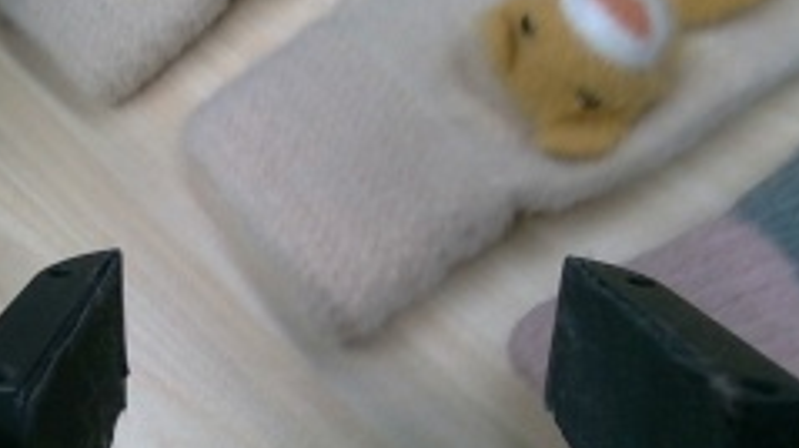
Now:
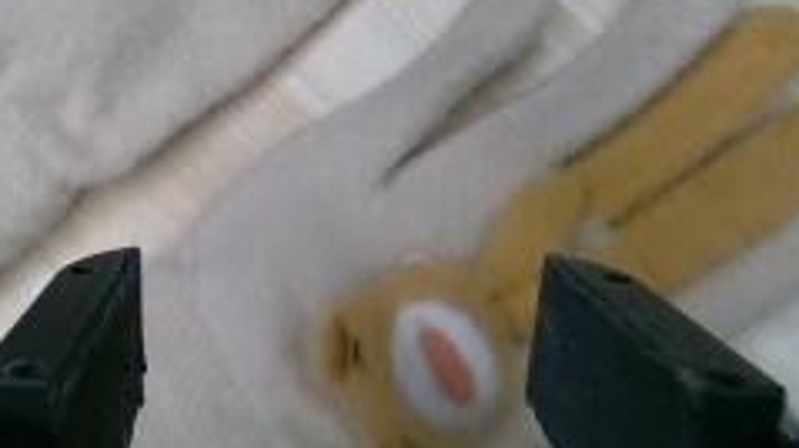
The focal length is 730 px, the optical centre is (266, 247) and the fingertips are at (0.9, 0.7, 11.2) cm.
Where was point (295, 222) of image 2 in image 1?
out of view
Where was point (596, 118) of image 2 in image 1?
out of view
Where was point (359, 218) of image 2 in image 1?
out of view
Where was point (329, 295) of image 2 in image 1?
[485, 10]
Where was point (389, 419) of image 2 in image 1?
[563, 77]
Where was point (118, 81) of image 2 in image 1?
out of view
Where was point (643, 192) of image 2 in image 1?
out of view
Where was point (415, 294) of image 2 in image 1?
out of view
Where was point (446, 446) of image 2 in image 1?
[626, 93]
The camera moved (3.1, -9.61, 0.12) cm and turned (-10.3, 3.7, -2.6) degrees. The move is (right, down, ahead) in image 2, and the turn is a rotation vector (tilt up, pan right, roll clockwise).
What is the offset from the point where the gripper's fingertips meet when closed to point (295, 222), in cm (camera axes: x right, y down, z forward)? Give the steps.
In image 1: out of view, so can't triangulate
Depth: about 17.5 cm
Right of the camera = (x - centre x) * depth / focal length = (295 - 266) * 17.5 / 730 = 0.7 cm
Down from the camera = (y - centre y) * depth / focal length = (222 - 247) * 17.5 / 730 = -0.6 cm
Offset = (right, down, depth) - fingertips = (0.7, -0.6, 17.5) - (0.9, 0.7, 11.2) = (-0.2, -1.3, 6.3) cm
Between the fingers? no
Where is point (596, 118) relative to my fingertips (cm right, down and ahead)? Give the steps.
In image 1: out of view, so can't triangulate
Depth: about 16.6 cm
Right of the camera = (x - centre x) * depth / focal length = (596 - 266) * 16.6 / 730 = 7.5 cm
Down from the camera = (y - centre y) * depth / focal length = (118 - 247) * 16.6 / 730 = -2.9 cm
Offset = (right, down, depth) - fingertips = (7.5, -2.9, 16.6) - (0.9, 0.7, 11.2) = (6.6, -3.6, 5.4) cm
Between the fingers? no
